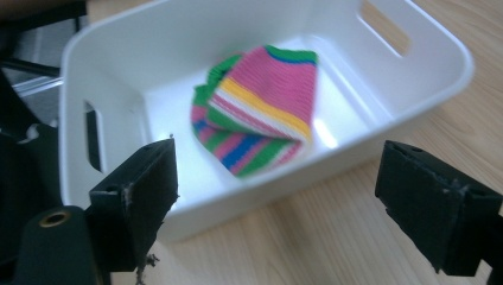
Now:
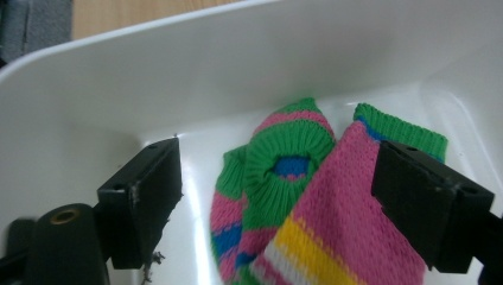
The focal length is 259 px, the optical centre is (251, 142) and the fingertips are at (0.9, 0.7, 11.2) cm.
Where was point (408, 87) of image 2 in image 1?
[293, 37]
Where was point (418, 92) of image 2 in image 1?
[300, 39]
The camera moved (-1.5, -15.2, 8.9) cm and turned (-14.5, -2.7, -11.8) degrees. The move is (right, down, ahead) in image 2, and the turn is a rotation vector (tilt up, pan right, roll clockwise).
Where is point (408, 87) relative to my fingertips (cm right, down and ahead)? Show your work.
In image 1: (293, 37)
Lens distortion: small
With the camera's turn undone = (293, 37) rotated by (14.5, 2.7, 11.8) degrees = (344, -37)
Shift in y = -37 - 87 = -124 px
Pixels from centre = -37 - 142 = -179 px
Depth = (focal length * move down - pixels from centre * move ahead) / shift = (259 * (-15.2) - (-179) * 8.9) / (-124) = (-3936.8 - (-1593.1)) / (-124) = -2343.7 / (-124) = 18.9 cm
Right of the camera ~ 11.6 cm
Down from the camera ~ -4.1 cm
From the fingertips = (right, down, depth) - fingertips = (11.6, -4.1, 18.9) - (0.9, 0.7, 11.2) = (10.7, -4.8, 7.7) cm
Between the fingers? no
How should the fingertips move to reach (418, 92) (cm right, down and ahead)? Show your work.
In image 1: (300, 39)
Lens distortion: small
With the camera's turn undone = (300, 39) rotated by (14.5, 2.7, 11.8) degrees = (352, -32)
Shift in y = -32 - 92 = -124 px
Pixels from centre = -32 - 142 = -174 px
Depth = (focal length * move down - pixels from centre * move ahead) / shift = (259 * (-15.2) - (-174) * 8.9) / (-124) = (-3936.8 - (-1548.6)) / (-124) = -2388.2 / (-124) = 19.3 cm
Right of the camera ~ 12.6 cm
Down from the camera ~ -3.8 cm
From the fingertips = (right, down, depth) - fingertips = (12.6, -3.8, 19.3) - (0.9, 0.7, 11.2) = (11.7, -4.5, 8.1) cm
Between the fingers? no
